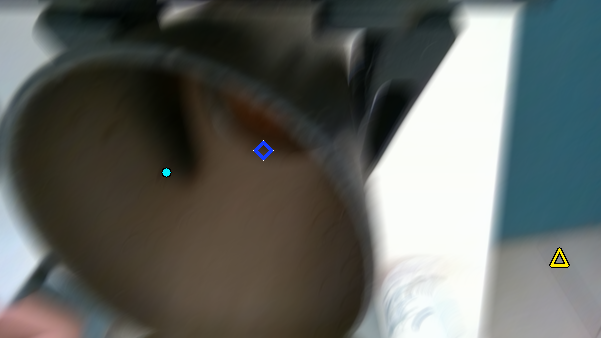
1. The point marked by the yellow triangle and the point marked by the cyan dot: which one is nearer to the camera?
the point marked by the cyan dot
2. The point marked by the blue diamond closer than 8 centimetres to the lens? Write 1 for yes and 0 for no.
0
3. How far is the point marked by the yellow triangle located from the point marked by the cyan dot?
108.3 centimetres
